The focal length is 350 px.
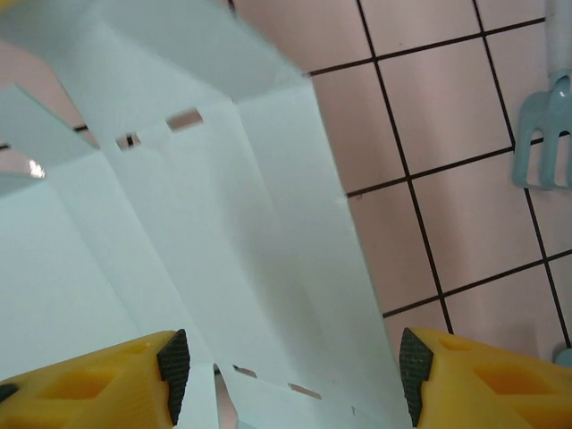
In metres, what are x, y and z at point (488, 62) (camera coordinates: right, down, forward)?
(0.171, -0.132, 0.295)

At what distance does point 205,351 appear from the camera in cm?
24.2

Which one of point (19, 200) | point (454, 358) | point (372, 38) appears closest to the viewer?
point (454, 358)

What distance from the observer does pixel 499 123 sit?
295 millimetres

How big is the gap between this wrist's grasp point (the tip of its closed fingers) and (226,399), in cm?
20.0

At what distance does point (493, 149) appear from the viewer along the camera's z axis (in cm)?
29.4

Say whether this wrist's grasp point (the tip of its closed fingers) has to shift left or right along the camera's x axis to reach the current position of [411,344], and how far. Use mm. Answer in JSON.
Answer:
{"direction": "right", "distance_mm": 28}

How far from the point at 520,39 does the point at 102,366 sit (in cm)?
37.7

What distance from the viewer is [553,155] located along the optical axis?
11.71 inches

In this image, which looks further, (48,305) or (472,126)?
(472,126)

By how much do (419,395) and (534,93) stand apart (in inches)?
12.49

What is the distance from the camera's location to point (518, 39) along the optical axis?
29.9 cm

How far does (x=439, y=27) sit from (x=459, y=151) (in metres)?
0.105

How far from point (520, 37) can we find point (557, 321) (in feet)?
0.804

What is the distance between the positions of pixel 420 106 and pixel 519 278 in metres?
0.167

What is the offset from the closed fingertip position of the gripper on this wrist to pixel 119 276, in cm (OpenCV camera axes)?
(-11.7, 0.6, 14.8)

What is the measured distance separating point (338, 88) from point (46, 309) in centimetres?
26.9

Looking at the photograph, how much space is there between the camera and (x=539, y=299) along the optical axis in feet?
0.974

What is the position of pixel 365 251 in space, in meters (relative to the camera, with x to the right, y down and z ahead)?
(0.063, 0.026, 0.280)

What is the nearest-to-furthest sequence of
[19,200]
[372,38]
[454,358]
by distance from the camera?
[454,358], [19,200], [372,38]

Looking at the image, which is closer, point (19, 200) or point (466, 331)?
point (19, 200)

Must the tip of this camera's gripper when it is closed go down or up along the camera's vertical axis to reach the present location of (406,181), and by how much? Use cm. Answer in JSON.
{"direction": "up", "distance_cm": 6.4}

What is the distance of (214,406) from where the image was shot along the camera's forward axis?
247 millimetres

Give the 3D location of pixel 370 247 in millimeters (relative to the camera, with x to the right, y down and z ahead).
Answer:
(67, 23, 280)

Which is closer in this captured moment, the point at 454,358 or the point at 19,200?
the point at 454,358

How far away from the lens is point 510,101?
297 millimetres

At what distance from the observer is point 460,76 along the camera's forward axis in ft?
0.958
